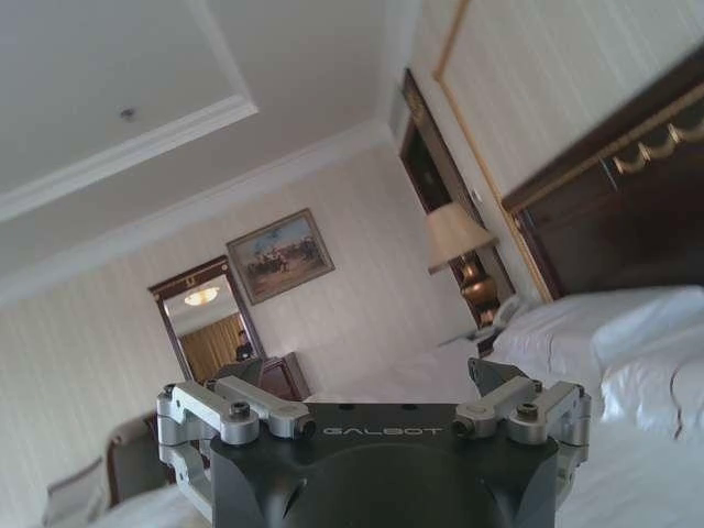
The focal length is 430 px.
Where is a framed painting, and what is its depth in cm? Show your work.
Location: (282, 255)
Endpoints: (239, 274), (321, 238)
Span in the image = √((321 - 239)² + (274 - 238)²) = 90 px
True span ≈ 77.6 cm
Distance from the camera = focal length · true span / span in the image = 430 · 77.6 / 90 = 370.8 cm
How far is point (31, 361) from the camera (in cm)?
367.3
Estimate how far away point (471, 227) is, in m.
2.365
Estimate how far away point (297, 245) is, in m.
3.730
